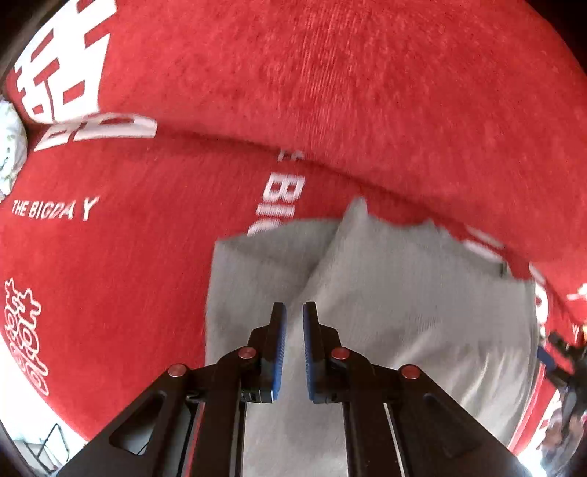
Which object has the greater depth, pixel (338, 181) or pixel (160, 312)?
Pixel (338, 181).
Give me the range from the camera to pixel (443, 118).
3.6 inches.
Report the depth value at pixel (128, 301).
6.5 inches.
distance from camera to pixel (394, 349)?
6.2 inches.
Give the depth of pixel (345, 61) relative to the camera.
3.2 inches.
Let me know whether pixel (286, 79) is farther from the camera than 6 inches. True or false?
False.
